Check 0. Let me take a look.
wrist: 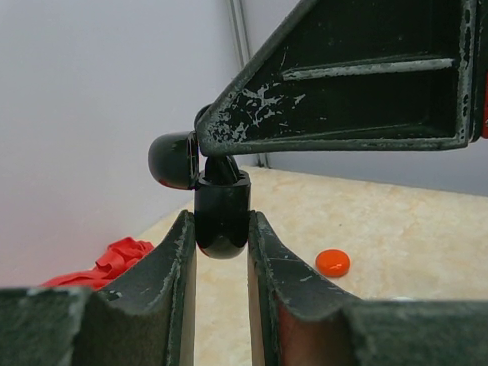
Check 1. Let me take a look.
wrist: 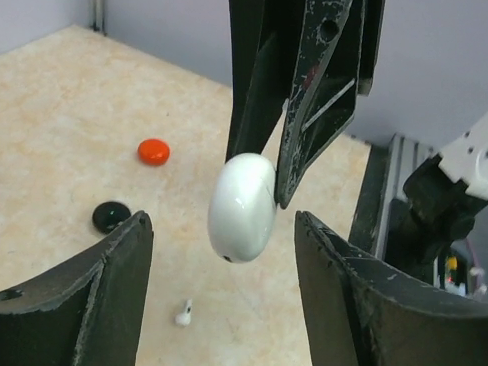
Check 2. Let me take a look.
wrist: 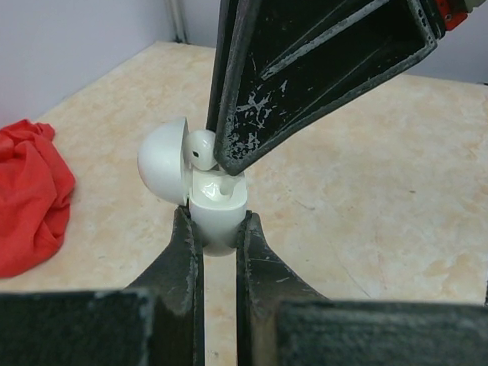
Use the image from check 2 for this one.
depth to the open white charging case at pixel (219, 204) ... 12.8 cm.
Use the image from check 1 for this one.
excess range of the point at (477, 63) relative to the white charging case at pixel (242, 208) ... 53.5 cm.
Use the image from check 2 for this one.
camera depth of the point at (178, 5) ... 88.0 cm.
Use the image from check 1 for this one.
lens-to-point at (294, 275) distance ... 50.9 cm.
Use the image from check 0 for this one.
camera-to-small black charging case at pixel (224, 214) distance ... 13.4 cm.
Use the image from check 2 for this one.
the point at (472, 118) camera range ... 55.8 cm.
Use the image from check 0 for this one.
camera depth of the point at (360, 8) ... 11.0 cm.
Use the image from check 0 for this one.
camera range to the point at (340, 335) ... 3.7 cm.
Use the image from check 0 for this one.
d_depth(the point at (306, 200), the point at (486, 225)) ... 16.9 cm.
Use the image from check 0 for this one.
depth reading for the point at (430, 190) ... 74.0 cm.
